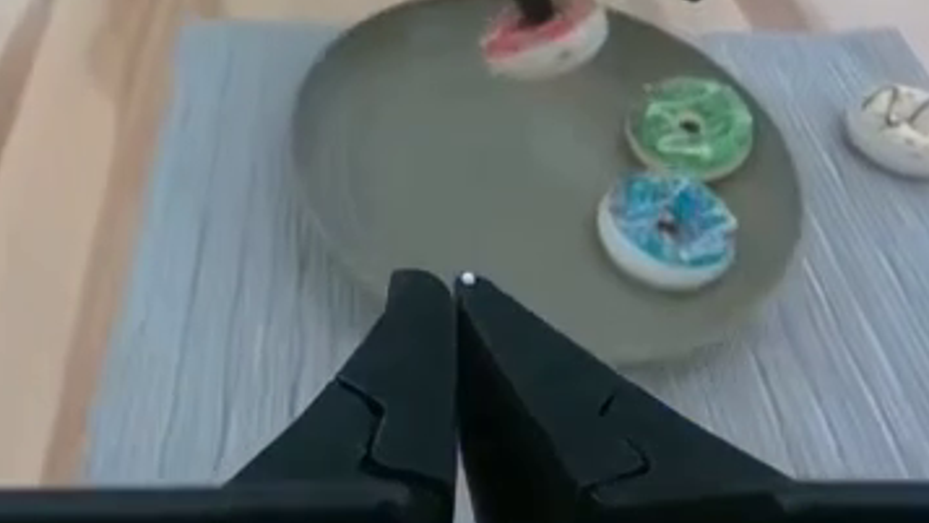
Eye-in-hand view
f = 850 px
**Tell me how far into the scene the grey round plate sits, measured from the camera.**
0.344 metres.

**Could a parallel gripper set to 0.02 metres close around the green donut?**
No.

